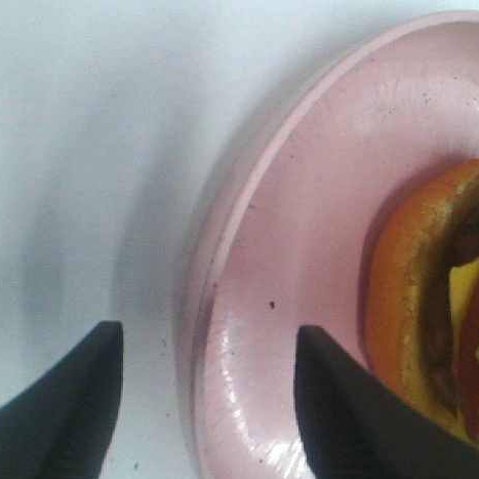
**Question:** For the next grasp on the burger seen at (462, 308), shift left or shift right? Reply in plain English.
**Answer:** The lateral correction needed for the burger seen at (462, 308) is to the right.

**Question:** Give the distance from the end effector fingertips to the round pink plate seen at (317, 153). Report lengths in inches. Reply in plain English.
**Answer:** Measured at the fingertips, my distance to the round pink plate seen at (317, 153) is 3.1 inches.

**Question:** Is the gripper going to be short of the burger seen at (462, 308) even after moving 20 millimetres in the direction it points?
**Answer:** yep

